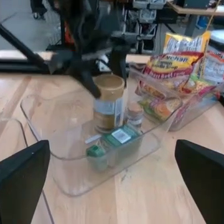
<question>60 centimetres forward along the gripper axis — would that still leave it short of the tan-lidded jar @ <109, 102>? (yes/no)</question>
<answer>No</answer>
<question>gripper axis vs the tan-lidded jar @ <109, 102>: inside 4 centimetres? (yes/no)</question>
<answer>No</answer>
